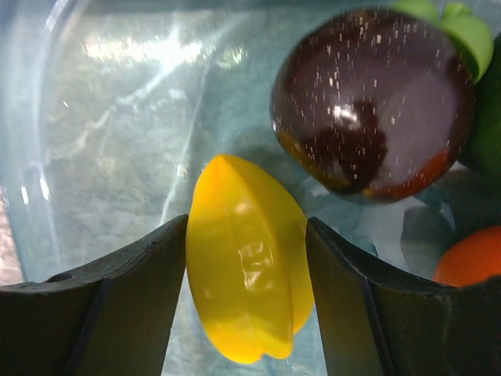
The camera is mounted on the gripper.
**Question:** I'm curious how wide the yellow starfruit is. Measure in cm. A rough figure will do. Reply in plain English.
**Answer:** 5 cm, roughly.

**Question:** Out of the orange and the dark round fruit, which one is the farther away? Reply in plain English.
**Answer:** The orange, by depth.

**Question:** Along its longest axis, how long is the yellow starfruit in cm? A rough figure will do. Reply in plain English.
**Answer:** 9 cm end to end.

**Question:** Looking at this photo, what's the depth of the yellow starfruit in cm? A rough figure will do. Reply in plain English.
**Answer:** It's roughly 12 cm from the lens.

